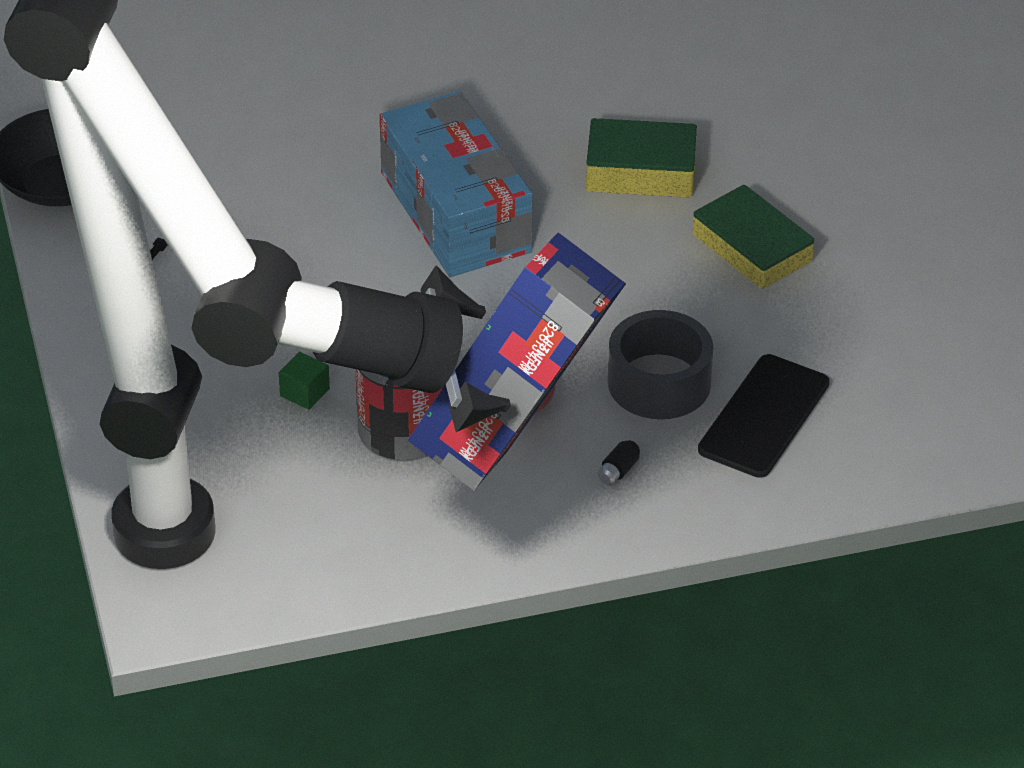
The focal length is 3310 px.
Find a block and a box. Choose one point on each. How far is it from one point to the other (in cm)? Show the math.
Block: pixel (304, 380), depth ≈ 304.3 cm
Box: pixel (456, 183), depth ≈ 317.2 cm
Difference across the image ≈ 23.4 cm
Depth difference = 317.2 − 304.3 = 12.9 cm
Distance = √(difference across the image² + depth difference²) = √(23.4² + 12.9²) = 26.7 cm
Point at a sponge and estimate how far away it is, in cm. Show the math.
Position in the image: (641, 157)
Edge pixels: (587, 154), (694, 160)
Span in the image = √((694 − 587)² + (160 − 154)²) = 107 px
Real span ≈ 10.5 cm
Depth = focal length × real span ÷ span in the image = 3310 × 10.5 ÷ 107 = 324.8 cm
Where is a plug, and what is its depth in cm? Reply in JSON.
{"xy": [619, 462], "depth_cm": 298.5}
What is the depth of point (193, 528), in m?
2.908
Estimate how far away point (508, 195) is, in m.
3.160
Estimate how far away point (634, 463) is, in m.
3.001
